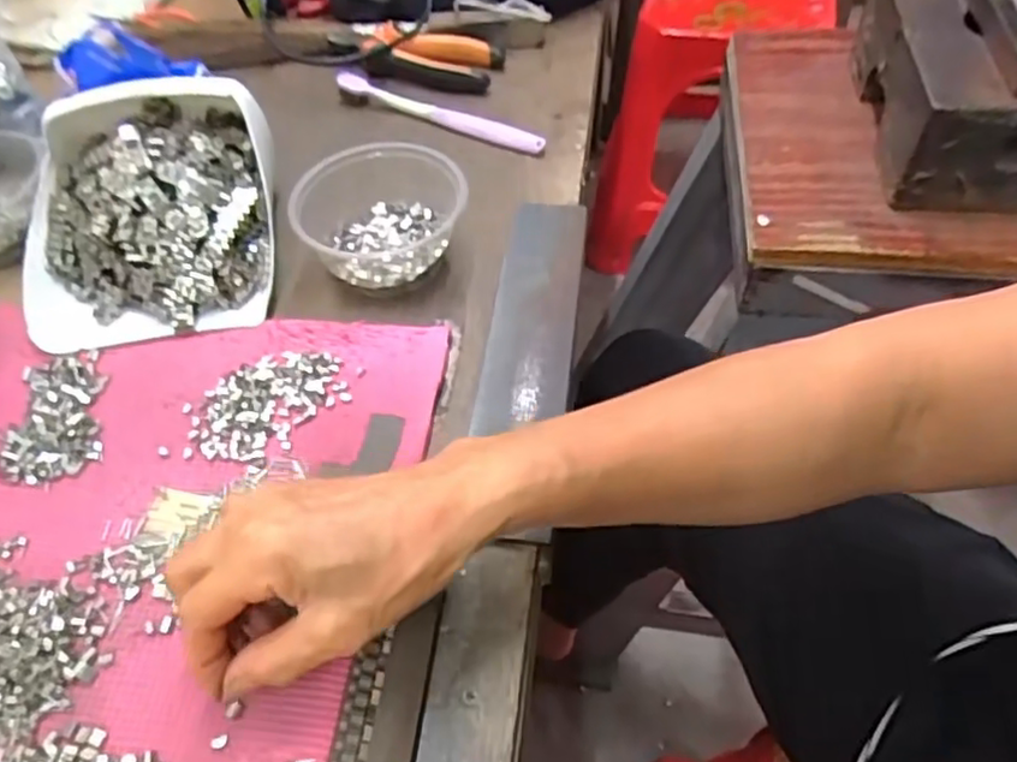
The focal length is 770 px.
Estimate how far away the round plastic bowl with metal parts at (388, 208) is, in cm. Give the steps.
Opposite edges: (287, 209), (464, 209)
Actual size across the line of sight ≈ 11.3 cm
Size in the image = 464 - 287 = 177 px
Depth = focal length * actual size / size in the image = 770 * 11.3 / 177 = 49.2 cm
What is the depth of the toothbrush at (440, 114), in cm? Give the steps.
Opposite edges: (335, 79), (544, 150)
Actual size across the line of sight ≈ 16.9 cm
Size in the image = sqrt((544 - 335)^2 + (150 - 79)^2) = 221 px
Depth = focal length * actual size / size in the image = 770 * 16.9 / 221 = 58.9 cm
